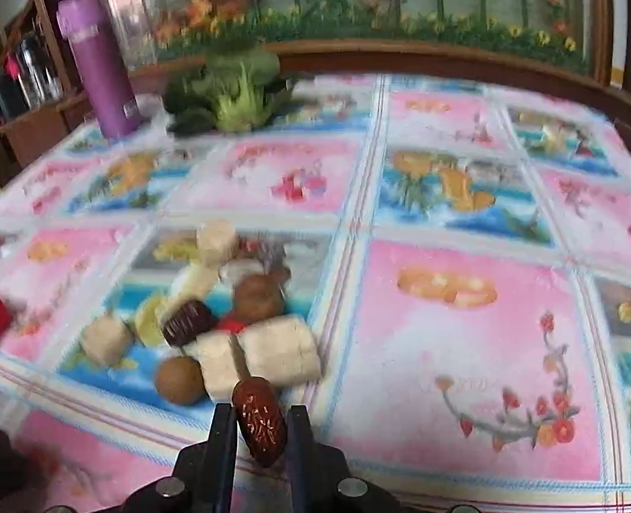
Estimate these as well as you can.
### Camera-wise, the spot at pixel (x=334, y=21) or the spot at pixel (x=161, y=441), which is closer?
a. the spot at pixel (x=334, y=21)
b. the spot at pixel (x=161, y=441)
b

### I want to know how far the spot at pixel (x=325, y=167) is from the spot at pixel (x=70, y=334).
a. 8.6 inches
b. 13.5 inches
c. 21.2 inches
a

### Which is closer to where the photo was taken from, the spot at pixel (x=70, y=334) or the spot at pixel (x=365, y=192)?
a. the spot at pixel (x=70, y=334)
b. the spot at pixel (x=365, y=192)
a

### How far away does the spot at pixel (x=182, y=30) sit from the point where this was shot?
a. 43.9 inches
b. 74.4 inches
a

### Is the spot at pixel (x=325, y=167) farther from the camera than the spot at pixel (x=446, y=218), or is it the other way around?
a. the spot at pixel (x=325, y=167)
b. the spot at pixel (x=446, y=218)
a

### how far is the spot at pixel (x=161, y=441) from the spot at pixel (x=334, y=21) in real life
a. 173.3 inches
b. 93.9 inches
c. 27.5 inches
d. 50.8 inches
d

